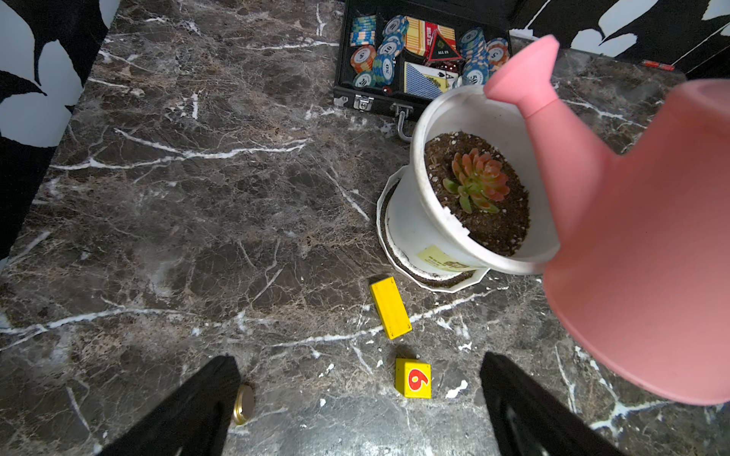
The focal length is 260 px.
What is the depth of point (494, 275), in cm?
34.0
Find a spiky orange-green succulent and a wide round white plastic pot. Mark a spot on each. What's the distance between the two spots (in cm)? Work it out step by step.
Spiky orange-green succulent: at (477, 171), depth: about 24.2 cm
Wide round white plastic pot: at (429, 236), depth: about 23.2 cm
Gap across the image: about 7.4 cm
Depth gap = 24.2 - 23.2 = 1.0 cm
Straight-line distance = sqrt(gap across the image^2 + depth gap^2) = sqrt(7.4^2 + 1.0^2) = 7.5 cm
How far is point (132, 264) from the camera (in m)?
0.271
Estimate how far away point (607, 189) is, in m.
0.138
